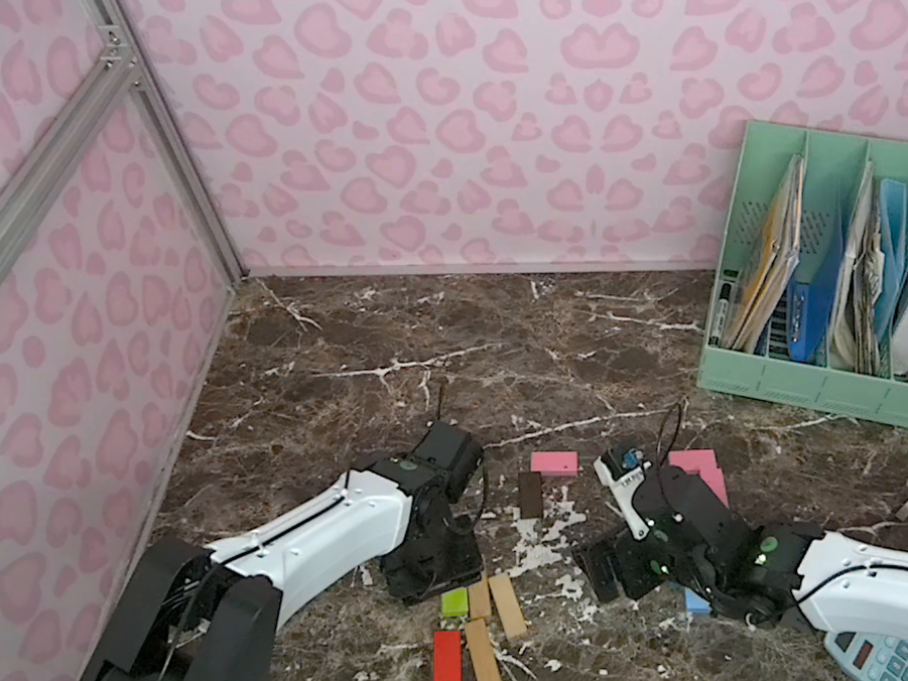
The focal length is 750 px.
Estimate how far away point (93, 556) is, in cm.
92.8
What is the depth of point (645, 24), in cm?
96.9
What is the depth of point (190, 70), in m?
1.007
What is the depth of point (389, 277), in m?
1.242
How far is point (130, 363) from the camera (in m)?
1.007
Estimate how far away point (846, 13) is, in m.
0.956
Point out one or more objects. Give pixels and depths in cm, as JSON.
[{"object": "dark brown block", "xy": [531, 484], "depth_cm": 97.4}, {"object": "wooden block tilted", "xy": [510, 611], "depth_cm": 87.2}, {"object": "red block", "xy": [447, 648], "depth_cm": 85.7}, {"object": "blue mesh folder", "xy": [808, 300], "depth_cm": 117.5}, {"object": "green desktop file organizer", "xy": [845, 270], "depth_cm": 93.3}, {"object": "wooden block", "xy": [483, 658], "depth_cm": 84.0}]
